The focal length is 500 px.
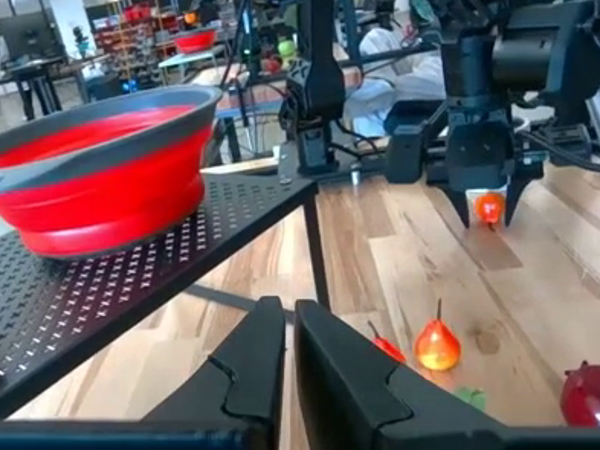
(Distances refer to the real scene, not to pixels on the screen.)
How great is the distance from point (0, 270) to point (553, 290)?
444 mm

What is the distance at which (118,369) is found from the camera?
42.3 centimetres

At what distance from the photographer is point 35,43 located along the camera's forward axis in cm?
403.6

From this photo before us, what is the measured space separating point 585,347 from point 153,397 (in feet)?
1.078

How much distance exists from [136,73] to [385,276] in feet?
14.291

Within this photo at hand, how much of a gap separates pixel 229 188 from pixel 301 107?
0.345 meters

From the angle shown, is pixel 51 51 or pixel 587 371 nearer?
pixel 587 371

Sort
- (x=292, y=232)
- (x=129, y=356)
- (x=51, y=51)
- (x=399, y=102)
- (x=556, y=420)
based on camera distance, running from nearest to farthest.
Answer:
1. (x=556, y=420)
2. (x=129, y=356)
3. (x=292, y=232)
4. (x=399, y=102)
5. (x=51, y=51)

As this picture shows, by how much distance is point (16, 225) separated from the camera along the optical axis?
292 mm

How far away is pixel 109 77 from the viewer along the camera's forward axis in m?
4.280

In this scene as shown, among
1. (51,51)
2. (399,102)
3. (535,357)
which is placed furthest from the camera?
(51,51)

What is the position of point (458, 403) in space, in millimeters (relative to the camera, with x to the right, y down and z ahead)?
(20, 23, 65)

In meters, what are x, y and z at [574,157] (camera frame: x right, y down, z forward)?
(0.245, -0.060, 0.475)

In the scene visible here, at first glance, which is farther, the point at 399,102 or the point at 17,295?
the point at 399,102

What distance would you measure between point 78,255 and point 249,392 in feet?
0.914

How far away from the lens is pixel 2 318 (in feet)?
0.865

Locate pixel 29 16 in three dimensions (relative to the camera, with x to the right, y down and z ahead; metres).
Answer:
(-2.273, -1.766, 3.973)

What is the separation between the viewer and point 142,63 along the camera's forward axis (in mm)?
4340

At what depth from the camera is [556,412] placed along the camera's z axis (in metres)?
0.328

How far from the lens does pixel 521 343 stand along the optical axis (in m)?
0.390

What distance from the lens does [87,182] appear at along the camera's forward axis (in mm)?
264

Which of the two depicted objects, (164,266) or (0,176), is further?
(164,266)

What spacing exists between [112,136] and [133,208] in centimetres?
13.3
